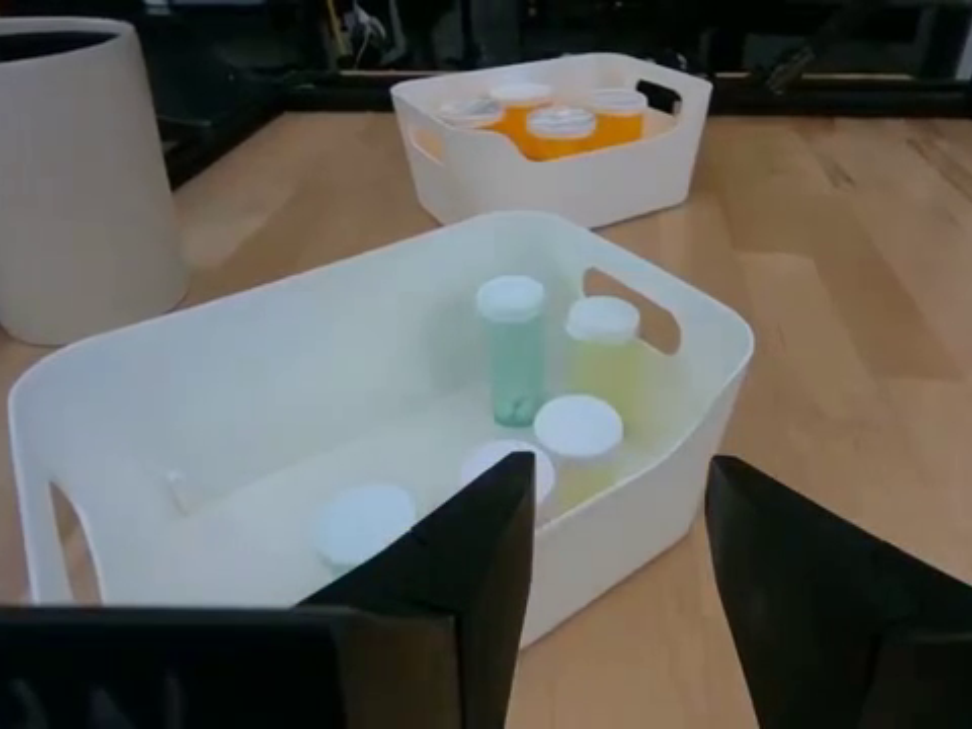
Camera frame vertical offset sign from the tool axis for the white bin at (606, 185): up
Camera frame vertical offset sign from the tool axis for the white pot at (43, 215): up
sideways move to the white pot: 26 cm left
distance from fingertips to the white cap at (602, 316): 15 cm
TCP to the pale teal medicine bottle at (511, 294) along tool axis: 16 cm
